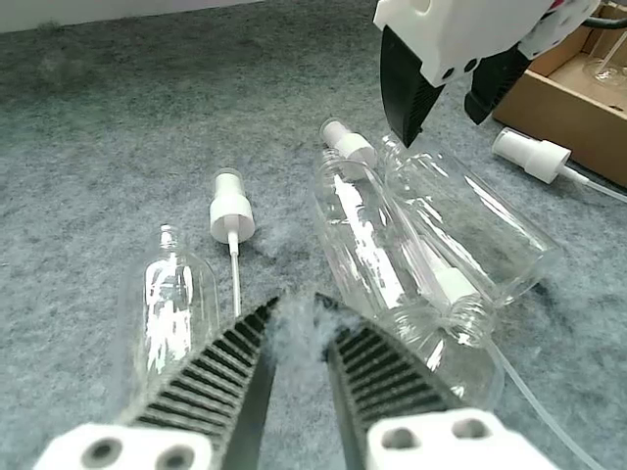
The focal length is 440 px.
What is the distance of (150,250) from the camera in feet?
0.761

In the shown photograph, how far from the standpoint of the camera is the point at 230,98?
32.0cm

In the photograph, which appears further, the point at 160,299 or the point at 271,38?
the point at 271,38

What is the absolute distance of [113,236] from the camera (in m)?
0.236

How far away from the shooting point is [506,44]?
0.514 ft

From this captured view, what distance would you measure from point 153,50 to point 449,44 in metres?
0.282

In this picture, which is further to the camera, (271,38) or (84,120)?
(271,38)

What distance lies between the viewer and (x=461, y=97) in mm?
333

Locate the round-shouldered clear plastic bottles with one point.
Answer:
[367, 241]

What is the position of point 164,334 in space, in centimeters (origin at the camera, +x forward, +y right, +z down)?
(20.2, -6.8, 4.6)

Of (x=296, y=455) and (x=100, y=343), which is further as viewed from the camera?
(x=100, y=343)

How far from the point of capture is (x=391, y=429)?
3.00 inches

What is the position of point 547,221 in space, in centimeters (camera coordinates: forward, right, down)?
(25.8, 13.6, -0.6)

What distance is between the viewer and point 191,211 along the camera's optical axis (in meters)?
0.250

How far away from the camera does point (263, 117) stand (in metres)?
0.308

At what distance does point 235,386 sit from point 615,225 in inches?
10.08

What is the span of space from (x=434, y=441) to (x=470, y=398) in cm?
13.1

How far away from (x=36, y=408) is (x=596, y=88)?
415 millimetres
